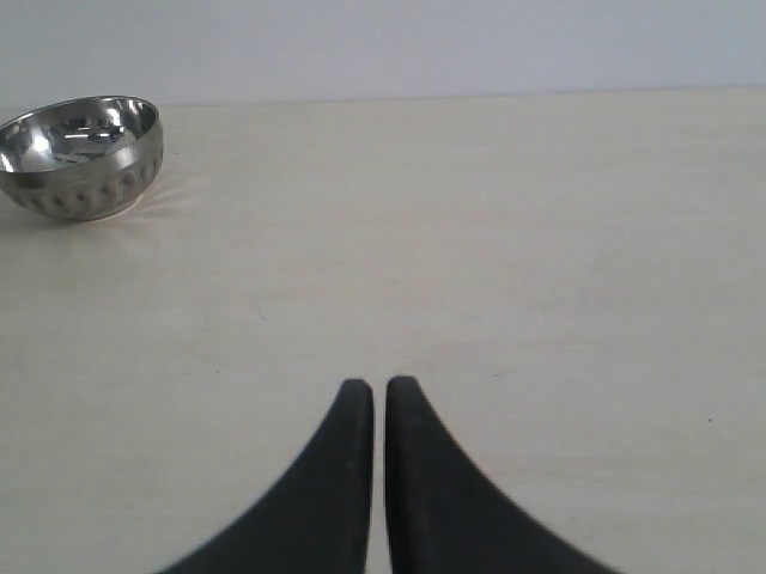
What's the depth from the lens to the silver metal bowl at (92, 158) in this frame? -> 42.9 centimeters.
